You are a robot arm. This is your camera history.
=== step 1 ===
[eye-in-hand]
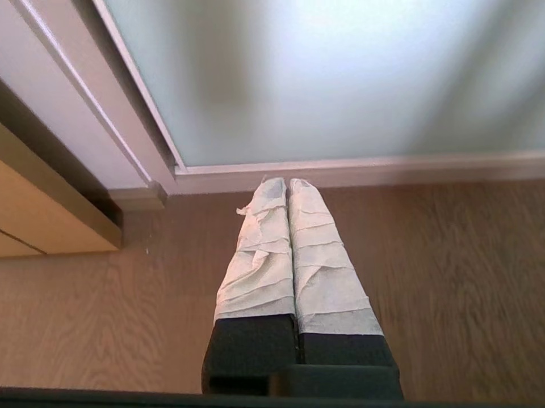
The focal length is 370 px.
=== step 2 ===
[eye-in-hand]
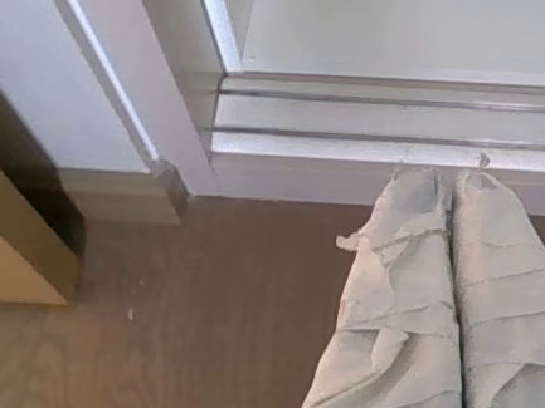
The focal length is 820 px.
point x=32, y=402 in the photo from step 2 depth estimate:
695 millimetres
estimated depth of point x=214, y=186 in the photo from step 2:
757 millimetres
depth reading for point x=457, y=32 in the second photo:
746 millimetres
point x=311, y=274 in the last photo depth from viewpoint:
723 millimetres
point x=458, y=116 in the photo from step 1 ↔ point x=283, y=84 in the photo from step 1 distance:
293 millimetres
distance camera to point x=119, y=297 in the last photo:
734 millimetres
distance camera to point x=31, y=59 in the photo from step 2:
580 millimetres
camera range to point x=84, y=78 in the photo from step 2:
590 millimetres
